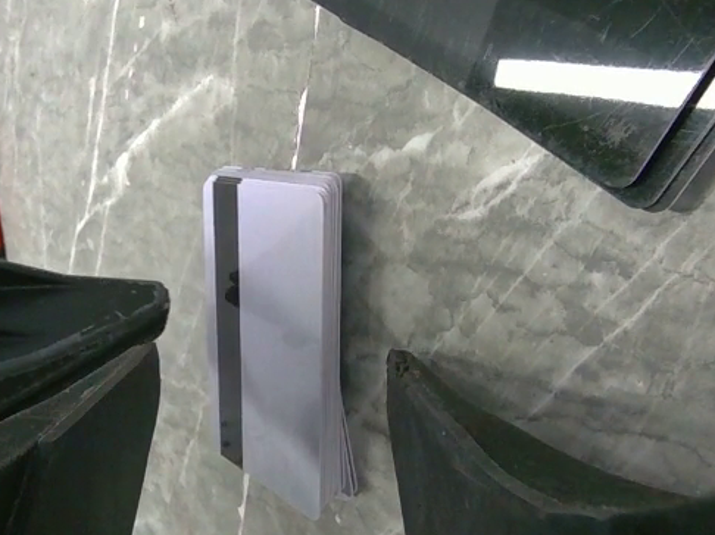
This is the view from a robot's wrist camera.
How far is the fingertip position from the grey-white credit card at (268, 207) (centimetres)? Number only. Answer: 4.1
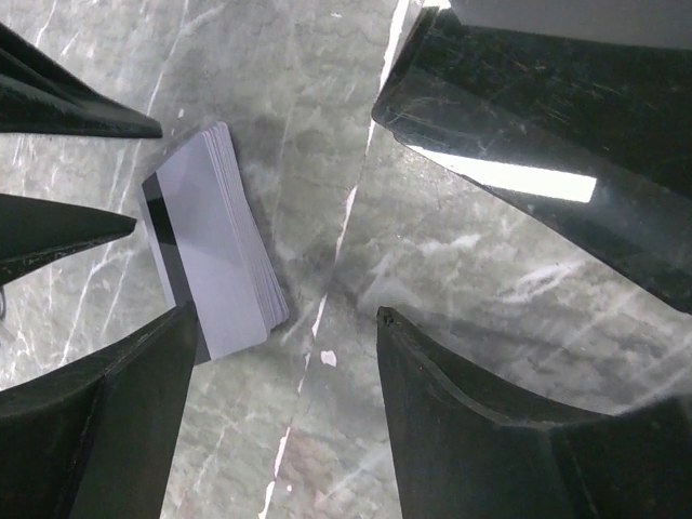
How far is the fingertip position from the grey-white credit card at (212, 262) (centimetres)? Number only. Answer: 5.3
